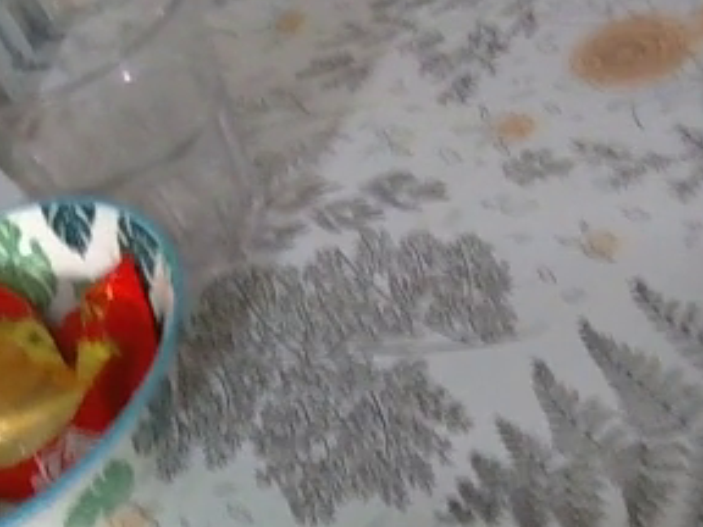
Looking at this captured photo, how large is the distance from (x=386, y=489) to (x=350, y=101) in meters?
0.178

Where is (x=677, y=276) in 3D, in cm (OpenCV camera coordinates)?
(9.1, 0.4, 26.8)

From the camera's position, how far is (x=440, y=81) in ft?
1.204

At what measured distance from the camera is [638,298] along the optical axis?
267 millimetres

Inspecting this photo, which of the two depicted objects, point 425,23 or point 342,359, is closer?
point 342,359

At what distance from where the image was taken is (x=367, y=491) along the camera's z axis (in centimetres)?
24.9

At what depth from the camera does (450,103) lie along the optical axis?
355 mm

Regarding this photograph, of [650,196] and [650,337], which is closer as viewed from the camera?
[650,337]

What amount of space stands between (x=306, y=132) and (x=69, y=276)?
0.384ft

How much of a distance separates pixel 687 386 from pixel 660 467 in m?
0.025

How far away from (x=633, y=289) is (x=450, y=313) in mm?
52

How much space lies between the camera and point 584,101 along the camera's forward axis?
33.3 centimetres

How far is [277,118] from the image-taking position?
384mm

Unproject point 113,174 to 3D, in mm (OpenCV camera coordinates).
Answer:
(-72, -27, 288)

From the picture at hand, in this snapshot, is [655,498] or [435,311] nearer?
[655,498]

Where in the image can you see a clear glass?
(86,101)

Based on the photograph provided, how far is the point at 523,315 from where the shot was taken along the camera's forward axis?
275mm

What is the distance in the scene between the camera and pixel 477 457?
0.246m
